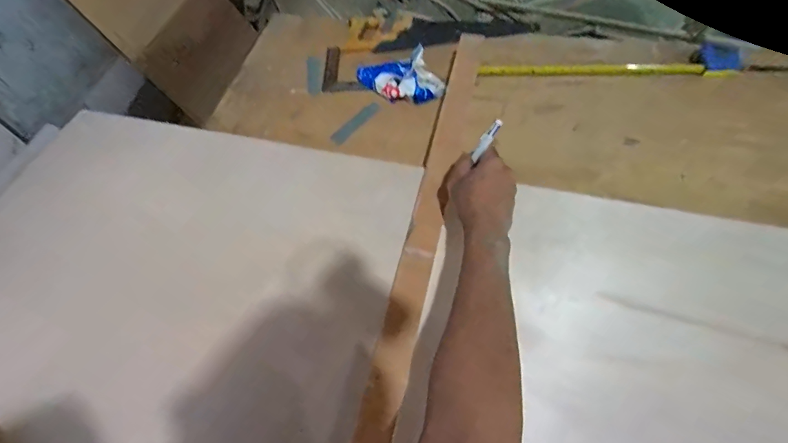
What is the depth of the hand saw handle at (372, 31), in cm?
87.5
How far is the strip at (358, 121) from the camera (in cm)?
76.0
